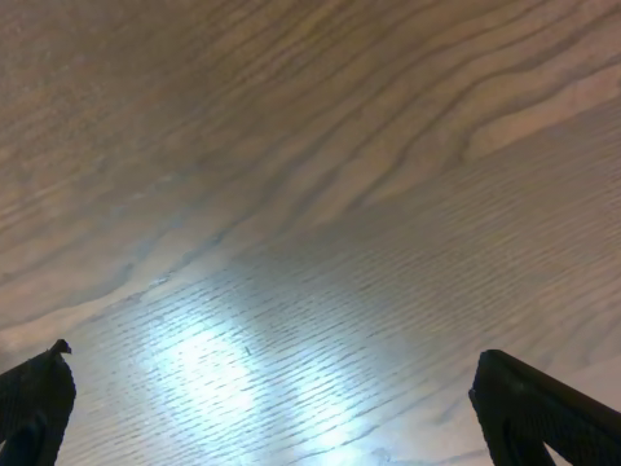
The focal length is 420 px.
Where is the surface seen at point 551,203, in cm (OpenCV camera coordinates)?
(15.5, -1.9, 28.6)

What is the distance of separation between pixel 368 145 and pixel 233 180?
0.084 meters

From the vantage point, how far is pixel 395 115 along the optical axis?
0.256m

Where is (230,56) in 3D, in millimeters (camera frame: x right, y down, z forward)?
(-46, -100, 234)

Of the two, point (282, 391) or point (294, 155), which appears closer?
point (294, 155)

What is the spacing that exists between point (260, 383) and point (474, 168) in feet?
0.660

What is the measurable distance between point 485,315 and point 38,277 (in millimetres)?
300

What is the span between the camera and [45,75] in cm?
22.2

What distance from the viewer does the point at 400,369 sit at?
306 mm

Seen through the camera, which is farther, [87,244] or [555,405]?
[87,244]

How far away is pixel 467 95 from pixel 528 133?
0.155 feet

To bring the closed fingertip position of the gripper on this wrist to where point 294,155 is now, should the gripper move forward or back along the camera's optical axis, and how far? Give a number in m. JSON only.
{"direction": "forward", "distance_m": 0.160}

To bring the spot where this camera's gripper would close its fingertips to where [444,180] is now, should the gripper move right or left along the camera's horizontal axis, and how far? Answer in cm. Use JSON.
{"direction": "right", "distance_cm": 9.3}

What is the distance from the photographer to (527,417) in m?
0.079

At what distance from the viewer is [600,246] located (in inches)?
11.82

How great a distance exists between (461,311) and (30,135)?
0.297 meters

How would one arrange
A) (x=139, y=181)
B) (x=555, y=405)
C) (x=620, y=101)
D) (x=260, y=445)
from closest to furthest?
(x=555, y=405)
(x=139, y=181)
(x=620, y=101)
(x=260, y=445)

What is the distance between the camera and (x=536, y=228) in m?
0.290

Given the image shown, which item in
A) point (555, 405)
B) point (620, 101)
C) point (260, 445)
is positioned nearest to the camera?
point (555, 405)

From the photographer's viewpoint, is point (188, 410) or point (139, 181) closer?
point (139, 181)

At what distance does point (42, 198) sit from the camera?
239mm

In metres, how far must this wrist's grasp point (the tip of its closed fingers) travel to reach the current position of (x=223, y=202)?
0.175

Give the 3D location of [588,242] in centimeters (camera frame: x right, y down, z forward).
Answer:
(18.4, 0.6, 29.8)

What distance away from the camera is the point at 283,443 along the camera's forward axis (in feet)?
1.015

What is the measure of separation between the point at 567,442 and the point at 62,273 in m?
0.270

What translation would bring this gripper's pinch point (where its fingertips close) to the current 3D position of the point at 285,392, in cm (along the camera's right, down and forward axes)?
(-0.9, 7.9, 20.3)

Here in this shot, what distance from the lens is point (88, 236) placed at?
249 mm
